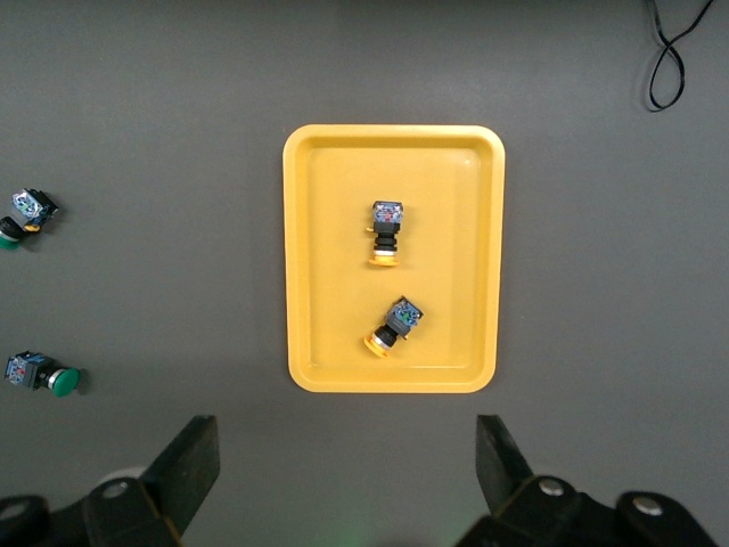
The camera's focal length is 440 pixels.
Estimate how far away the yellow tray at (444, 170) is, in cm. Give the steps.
Actual span ≈ 32.9 cm
Edge pixels: (394, 125), (394, 391)
Span in pixels = 391 − 125 = 266 px
Distance = focal length × actual span / span in pixels = 440 × 32.9 / 266 = 54.4 cm
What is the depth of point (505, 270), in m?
0.572
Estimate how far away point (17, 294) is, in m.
0.586
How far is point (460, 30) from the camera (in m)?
0.529
